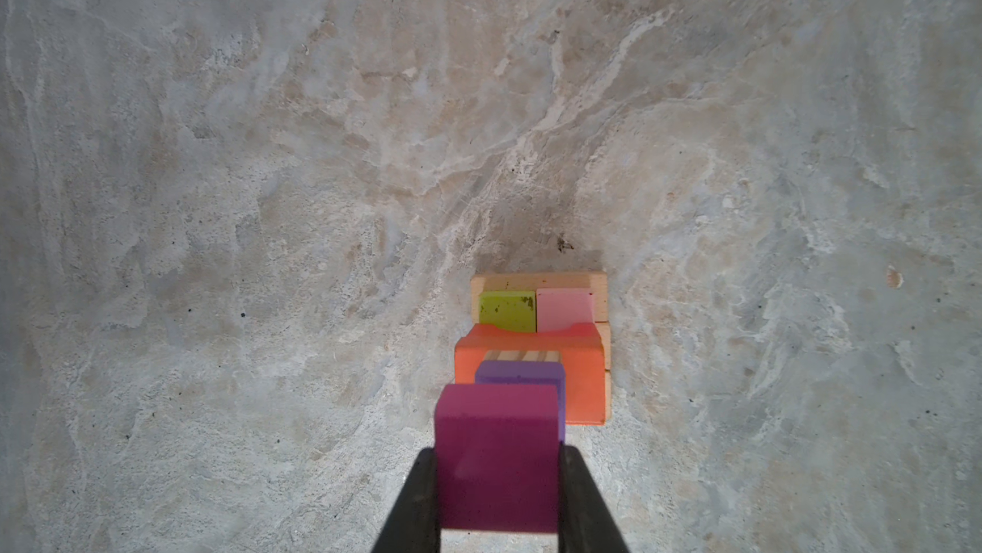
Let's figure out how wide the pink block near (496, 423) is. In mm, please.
Roughly 28 mm
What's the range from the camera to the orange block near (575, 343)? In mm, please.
Roughly 154 mm
